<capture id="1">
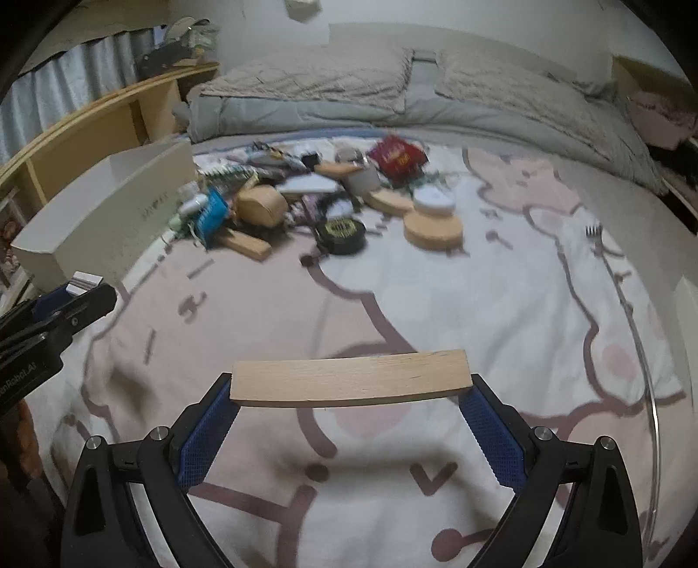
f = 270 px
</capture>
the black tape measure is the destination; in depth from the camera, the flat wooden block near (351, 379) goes farther
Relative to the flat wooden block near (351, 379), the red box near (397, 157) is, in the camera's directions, 2.5 inches to the right, 9.0 inches up and 9.3 inches forward.
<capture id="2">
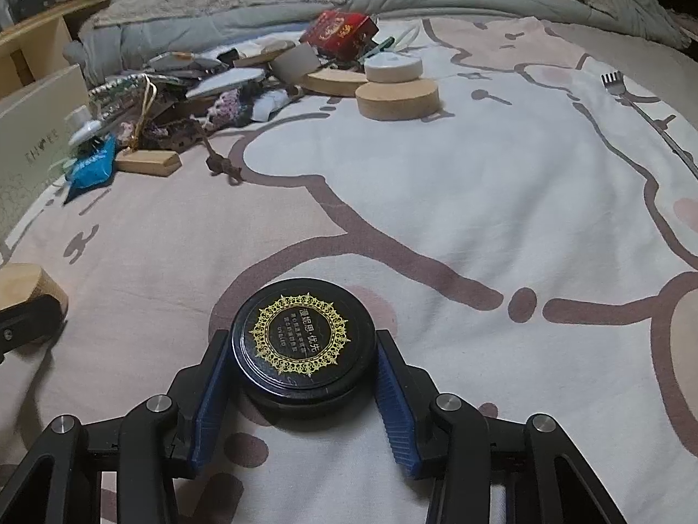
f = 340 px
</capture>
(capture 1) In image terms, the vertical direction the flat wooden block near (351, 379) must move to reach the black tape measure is up.
